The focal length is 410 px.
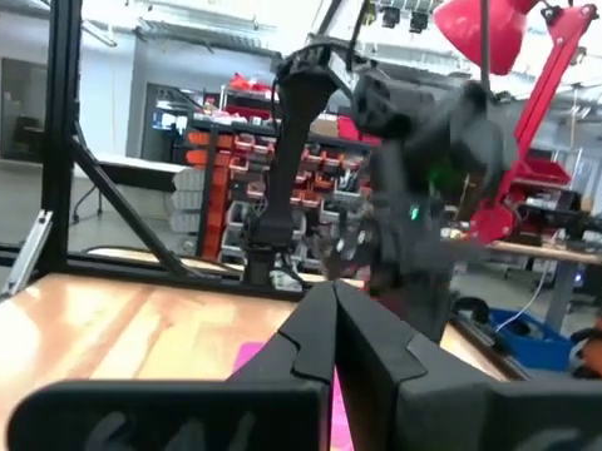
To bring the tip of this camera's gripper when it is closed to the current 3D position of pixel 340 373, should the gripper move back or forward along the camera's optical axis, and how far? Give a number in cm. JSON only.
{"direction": "back", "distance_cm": 1.9}

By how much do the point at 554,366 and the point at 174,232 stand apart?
254.3cm

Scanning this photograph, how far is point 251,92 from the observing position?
11.964ft

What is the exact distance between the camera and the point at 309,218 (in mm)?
2386

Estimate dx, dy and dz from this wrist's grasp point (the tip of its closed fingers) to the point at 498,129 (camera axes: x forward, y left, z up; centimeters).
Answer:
(21.1, -14.7, 9.4)

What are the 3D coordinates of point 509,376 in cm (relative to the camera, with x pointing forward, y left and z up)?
(58.2, -29.9, -21.7)

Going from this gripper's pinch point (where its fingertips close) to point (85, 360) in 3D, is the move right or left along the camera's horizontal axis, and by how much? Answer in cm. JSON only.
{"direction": "left", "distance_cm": 25.5}

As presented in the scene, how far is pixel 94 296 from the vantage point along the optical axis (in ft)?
2.062

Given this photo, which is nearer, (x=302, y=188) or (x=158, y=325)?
(x=158, y=325)

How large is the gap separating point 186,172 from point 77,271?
2002mm

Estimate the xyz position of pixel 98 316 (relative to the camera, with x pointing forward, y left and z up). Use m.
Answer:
(0.566, 0.288, -0.129)

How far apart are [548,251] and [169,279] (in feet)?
8.446

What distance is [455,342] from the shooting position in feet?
2.201

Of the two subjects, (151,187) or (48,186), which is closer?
(48,186)

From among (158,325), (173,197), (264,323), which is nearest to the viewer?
(158,325)

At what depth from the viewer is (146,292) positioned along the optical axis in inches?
26.66

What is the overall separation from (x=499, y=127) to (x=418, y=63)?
15.842ft

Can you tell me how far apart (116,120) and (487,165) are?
5083 mm

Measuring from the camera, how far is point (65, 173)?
26.37 inches

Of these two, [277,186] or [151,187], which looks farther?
[151,187]

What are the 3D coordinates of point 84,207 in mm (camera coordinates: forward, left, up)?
(3957, 2151, 181)

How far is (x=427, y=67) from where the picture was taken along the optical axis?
4656mm

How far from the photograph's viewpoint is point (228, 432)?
0.034 m

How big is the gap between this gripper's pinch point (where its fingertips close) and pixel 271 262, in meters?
0.653

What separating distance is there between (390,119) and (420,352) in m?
0.327

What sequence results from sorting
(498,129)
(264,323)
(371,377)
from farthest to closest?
(264,323) > (498,129) > (371,377)

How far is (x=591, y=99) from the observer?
464.9 cm
